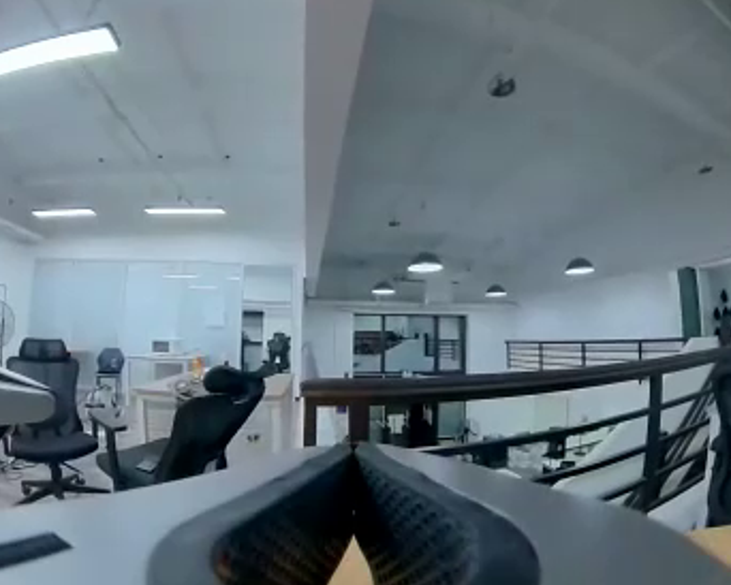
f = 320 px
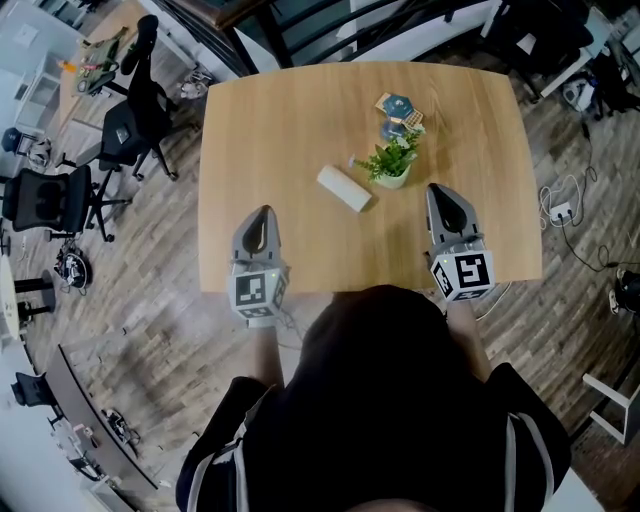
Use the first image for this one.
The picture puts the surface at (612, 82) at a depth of 7.9 feet.
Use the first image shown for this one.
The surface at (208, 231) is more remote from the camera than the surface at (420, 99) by 6.7 feet.
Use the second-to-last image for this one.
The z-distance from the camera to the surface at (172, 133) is 11.2 feet.
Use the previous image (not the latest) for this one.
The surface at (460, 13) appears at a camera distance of 6.5 feet.
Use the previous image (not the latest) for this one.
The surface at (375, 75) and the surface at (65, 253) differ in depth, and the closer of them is the surface at (375, 75).
